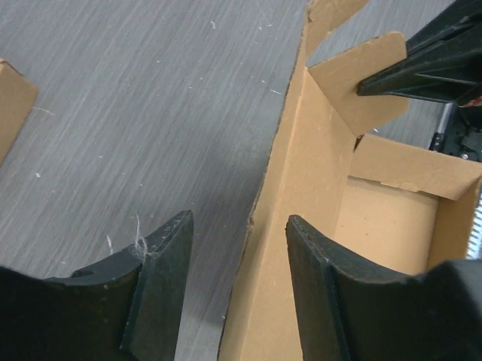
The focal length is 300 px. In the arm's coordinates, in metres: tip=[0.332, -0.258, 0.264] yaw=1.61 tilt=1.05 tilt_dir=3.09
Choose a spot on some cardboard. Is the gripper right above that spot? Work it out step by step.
Cardboard: at (17, 92)
Where the gripper would land: (207, 223)
Offset right in the image ≈ -0.228 m
Offset up in the image ≈ 0.147 m
Image right, in the arm's axes = (cos(yaw), sin(yaw)) = (cos(1.61), sin(1.61)) = (-0.039, 0.999)
Image up, in the arm's axes = (-sin(yaw), cos(yaw)) = (-0.999, -0.039)
Move = offset right × image right + offset up × image up = -0.228 × (-0.039, 0.999) + 0.147 × (-0.999, -0.039) = (-0.138, -0.234) m
New position = tip + move = (0.332, -0.258) + (-0.138, -0.234) = (0.194, -0.492) m
Distance to move = √((-0.138)² + (-0.234)²) = 0.272 m
Lined up (within 0.02 m)? 0.272 ≥ 0.02, so no
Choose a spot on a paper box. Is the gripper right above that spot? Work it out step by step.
Paper box: at (397, 202)
Where the gripper would land: (207, 223)
Offset right in the image ≈ 0.276 m
Offset up in the image ≈ 0.034 m
Image right, in the arm's axes = (cos(yaw), sin(yaw)) = (cos(1.61), sin(1.61)) = (-0.039, 0.999)
Image up, in the arm's axes = (-sin(yaw), cos(yaw)) = (-0.999, -0.039)
Move = offset right × image right + offset up × image up = 0.276 × (-0.039, 0.999) + 0.034 × (-0.999, -0.039) = (-0.045, 0.274) m
New position = tip + move = (0.332, -0.258) + (-0.045, 0.274) = (0.287, 0.016) m
Distance to move = √((-0.045)² + 0.274²) = 0.278 m
Lined up (within 0.02 m)? 0.278 ≥ 0.02, so no
